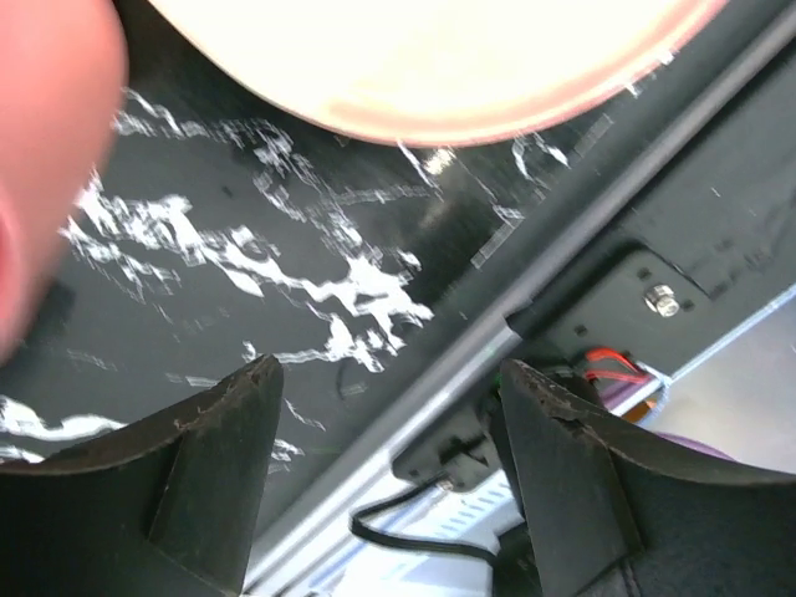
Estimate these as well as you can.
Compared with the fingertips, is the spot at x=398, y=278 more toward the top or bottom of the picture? top
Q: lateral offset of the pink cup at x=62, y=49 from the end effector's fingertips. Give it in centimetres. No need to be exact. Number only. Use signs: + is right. -6
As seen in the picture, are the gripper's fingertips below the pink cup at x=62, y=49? yes
